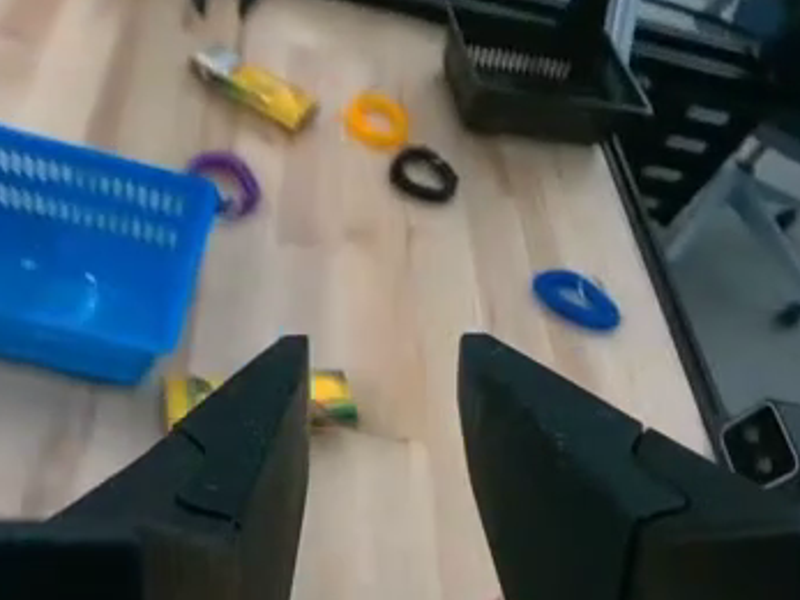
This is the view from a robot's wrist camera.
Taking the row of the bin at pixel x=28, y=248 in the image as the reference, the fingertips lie below it.
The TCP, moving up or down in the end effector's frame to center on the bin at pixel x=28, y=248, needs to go 96mm down.
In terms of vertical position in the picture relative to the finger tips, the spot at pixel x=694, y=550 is further down.
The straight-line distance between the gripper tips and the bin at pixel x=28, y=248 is 353mm.
